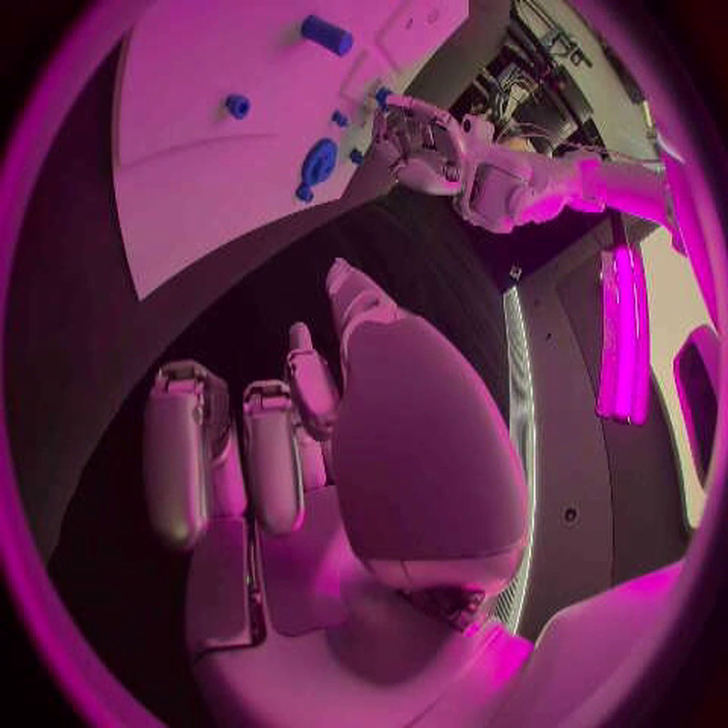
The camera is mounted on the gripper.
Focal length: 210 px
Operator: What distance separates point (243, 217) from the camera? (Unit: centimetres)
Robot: 19.3 centimetres
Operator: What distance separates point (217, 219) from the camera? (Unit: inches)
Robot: 6.3 inches
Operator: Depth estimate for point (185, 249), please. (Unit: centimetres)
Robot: 14.6 centimetres
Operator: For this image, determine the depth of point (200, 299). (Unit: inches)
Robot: 9.2 inches
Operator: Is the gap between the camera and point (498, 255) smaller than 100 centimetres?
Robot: no
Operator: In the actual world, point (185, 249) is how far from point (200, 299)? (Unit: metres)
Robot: 0.103 metres
